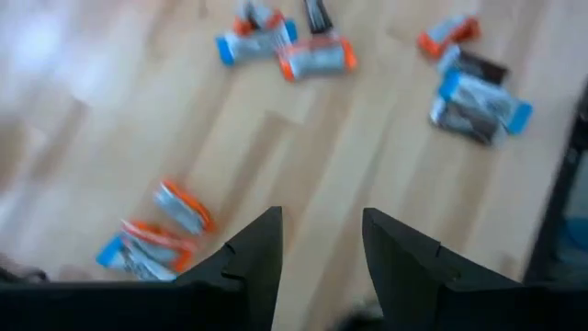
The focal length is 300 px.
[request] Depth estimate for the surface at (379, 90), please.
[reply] 338 millimetres
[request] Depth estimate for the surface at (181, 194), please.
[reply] 309 millimetres
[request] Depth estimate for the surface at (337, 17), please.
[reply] 353 millimetres
